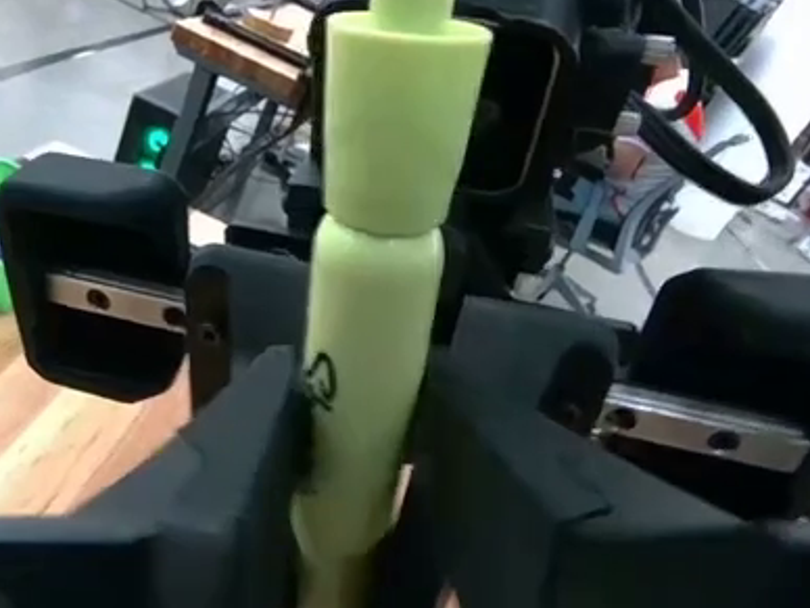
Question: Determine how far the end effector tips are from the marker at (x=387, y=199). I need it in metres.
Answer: 0.041

